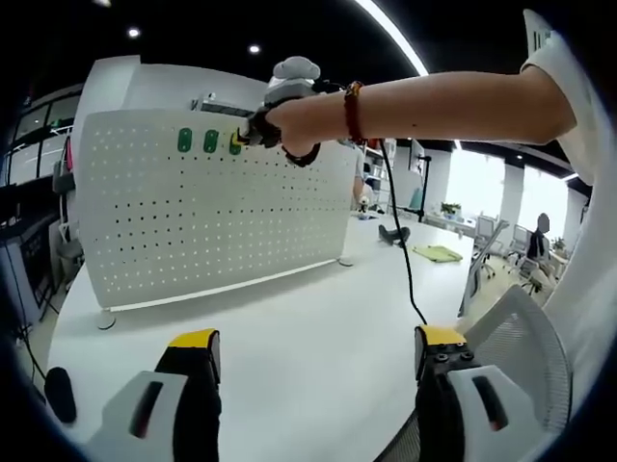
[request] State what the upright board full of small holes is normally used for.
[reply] It is normally used for hanging or organizing tools and other items on pegs or hooks.
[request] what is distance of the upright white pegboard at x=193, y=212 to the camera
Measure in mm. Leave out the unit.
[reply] 331
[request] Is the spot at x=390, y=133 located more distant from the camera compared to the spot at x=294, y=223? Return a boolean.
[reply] false
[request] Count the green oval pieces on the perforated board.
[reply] There are three green oval pieces on the board.
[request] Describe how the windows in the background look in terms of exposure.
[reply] The windows on the right are overexposed and appear bright white.
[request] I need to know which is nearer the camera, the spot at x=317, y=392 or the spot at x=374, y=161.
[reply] spot at x=317, y=392
